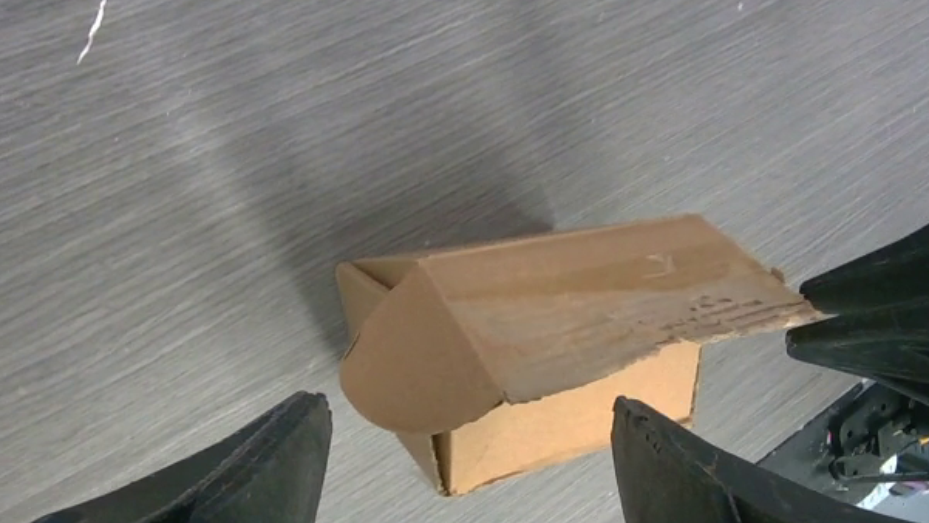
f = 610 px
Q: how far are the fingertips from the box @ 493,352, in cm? 1.5 centimeters
